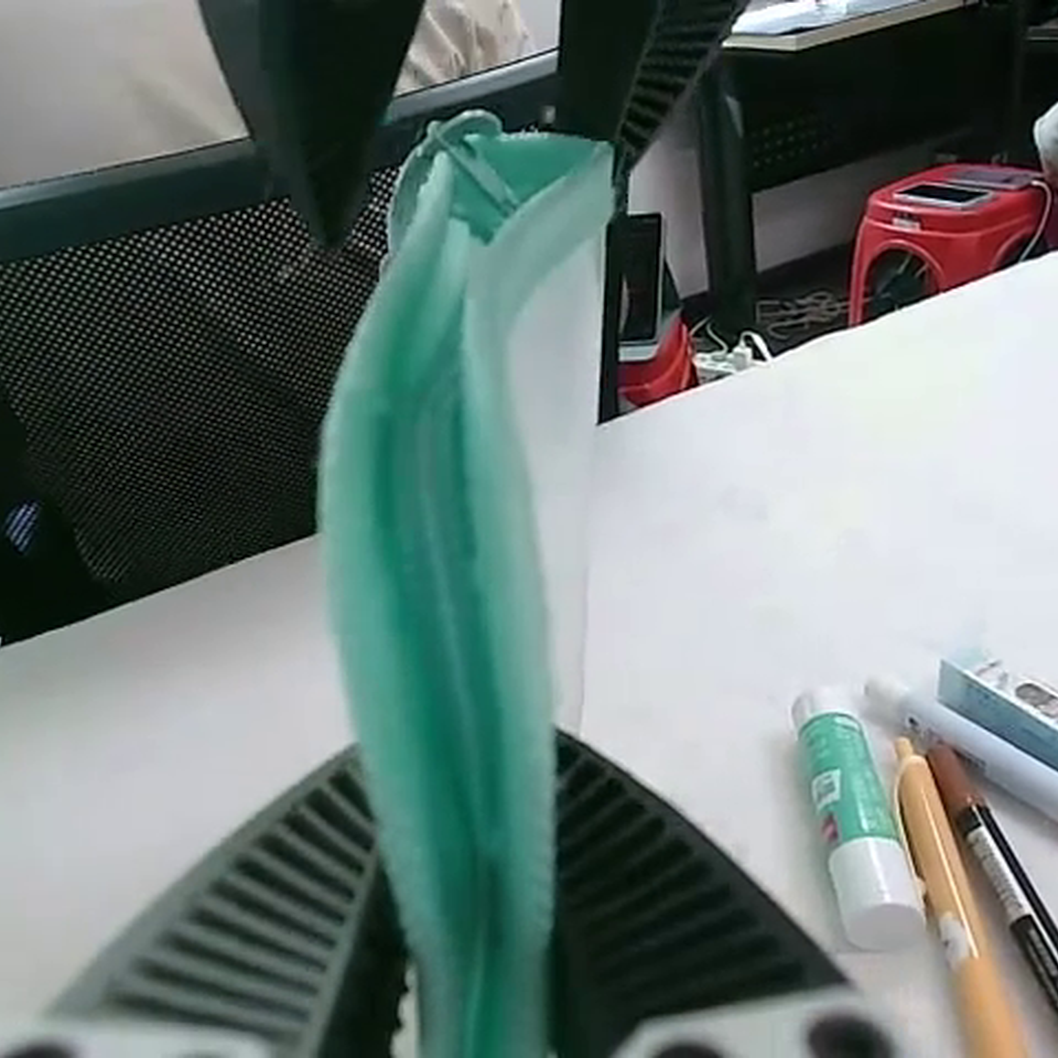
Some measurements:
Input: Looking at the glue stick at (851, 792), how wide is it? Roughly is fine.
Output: 2 cm.
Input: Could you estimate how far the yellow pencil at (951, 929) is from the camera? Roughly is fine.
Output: 25 cm.
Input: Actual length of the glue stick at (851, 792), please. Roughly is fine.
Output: 8 cm.
